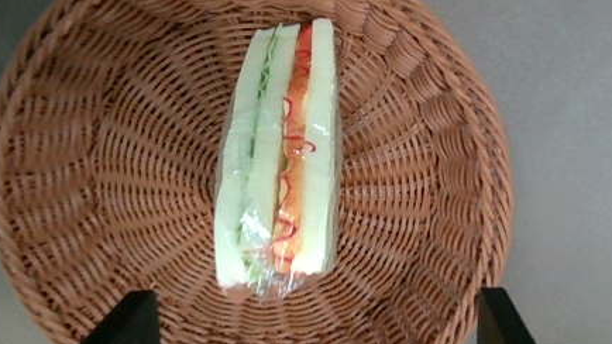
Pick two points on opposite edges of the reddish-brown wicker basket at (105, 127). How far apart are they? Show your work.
True size: about 28.7 cm
Edges: (29, 32), (469, 330)
Apparent size = sqrt((469 - 29)^2 + (330 - 32)^2) = 531 px
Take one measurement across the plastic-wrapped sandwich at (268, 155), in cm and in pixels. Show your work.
True size: about 5.4 cm
Edges: (222, 153), (339, 160)
Apparent size = sqrt((339 - 222)^2 + (160 - 153)^2) = 117 px
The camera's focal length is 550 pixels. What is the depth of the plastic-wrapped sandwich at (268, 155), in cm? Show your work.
Depth = focal length * true size / apparent size = 550 * 5.4 / 117 = 25.4 cm
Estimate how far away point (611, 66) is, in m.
0.339
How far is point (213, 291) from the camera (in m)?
0.357
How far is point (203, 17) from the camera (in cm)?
32.0
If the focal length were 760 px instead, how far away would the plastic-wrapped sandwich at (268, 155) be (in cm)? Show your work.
Depth = focal length * true size / apparent size = 760 * 5.4 / 117 = 35.1 cm
